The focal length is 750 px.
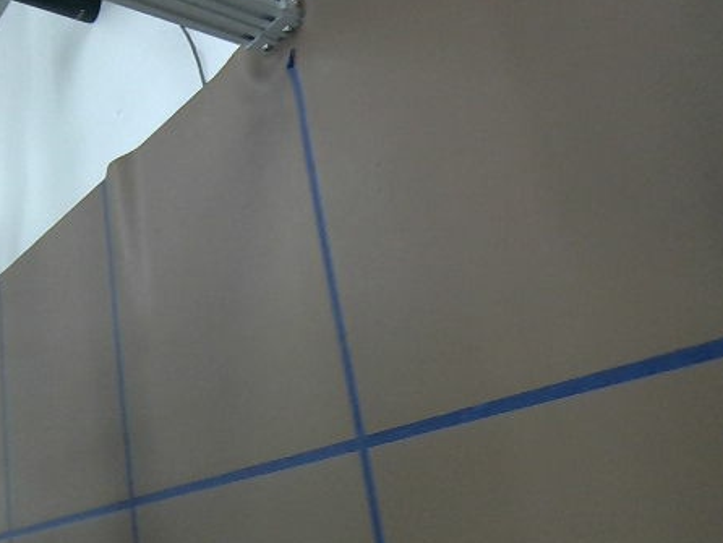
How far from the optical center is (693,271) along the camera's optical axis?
1.309 ft

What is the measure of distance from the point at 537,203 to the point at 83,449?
2.384ft

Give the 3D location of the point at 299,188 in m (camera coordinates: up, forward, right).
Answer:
(0.073, 0.668, -0.055)

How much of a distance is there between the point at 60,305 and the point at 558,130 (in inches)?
31.65

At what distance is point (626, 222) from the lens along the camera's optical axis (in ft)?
1.410

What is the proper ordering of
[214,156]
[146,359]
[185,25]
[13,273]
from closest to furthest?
[185,25], [214,156], [146,359], [13,273]

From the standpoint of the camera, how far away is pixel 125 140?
3.875 feet

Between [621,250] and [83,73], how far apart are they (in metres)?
1.138

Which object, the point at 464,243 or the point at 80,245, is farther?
the point at 80,245

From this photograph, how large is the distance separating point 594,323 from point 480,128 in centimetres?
16.1

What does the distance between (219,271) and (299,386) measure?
0.559 feet

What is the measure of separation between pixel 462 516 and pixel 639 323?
0.185 meters

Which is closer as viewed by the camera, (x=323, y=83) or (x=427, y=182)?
(x=427, y=182)

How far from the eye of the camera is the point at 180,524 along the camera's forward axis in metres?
0.783

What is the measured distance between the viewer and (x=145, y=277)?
0.876 metres

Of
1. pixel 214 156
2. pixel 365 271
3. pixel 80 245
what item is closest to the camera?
pixel 365 271

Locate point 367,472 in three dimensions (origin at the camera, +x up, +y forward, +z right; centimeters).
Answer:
(-15.5, 58.1, 0.5)

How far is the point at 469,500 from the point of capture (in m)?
0.505

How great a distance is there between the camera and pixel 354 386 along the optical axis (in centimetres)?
59.9

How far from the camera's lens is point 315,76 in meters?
0.659

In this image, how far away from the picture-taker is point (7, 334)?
3.958 feet

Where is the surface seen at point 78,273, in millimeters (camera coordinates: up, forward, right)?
(-2, 1019, -373)

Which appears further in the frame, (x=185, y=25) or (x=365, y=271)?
(x=185, y=25)
